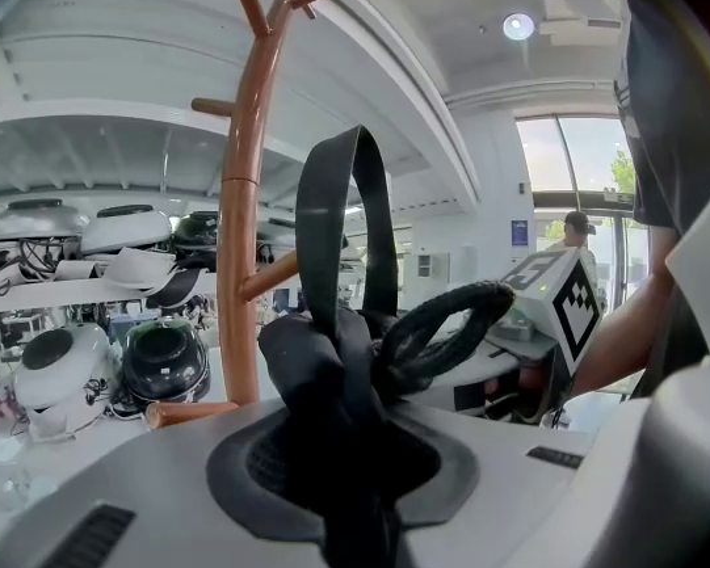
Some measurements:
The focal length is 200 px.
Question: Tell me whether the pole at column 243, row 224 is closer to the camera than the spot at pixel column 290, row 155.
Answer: yes

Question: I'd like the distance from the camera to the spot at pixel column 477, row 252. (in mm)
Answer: 3585

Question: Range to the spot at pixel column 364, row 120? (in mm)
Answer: 1662

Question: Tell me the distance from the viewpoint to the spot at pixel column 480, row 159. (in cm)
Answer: 328.3

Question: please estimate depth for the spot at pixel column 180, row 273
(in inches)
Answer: 14.6

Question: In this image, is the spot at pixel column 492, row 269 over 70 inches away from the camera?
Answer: yes

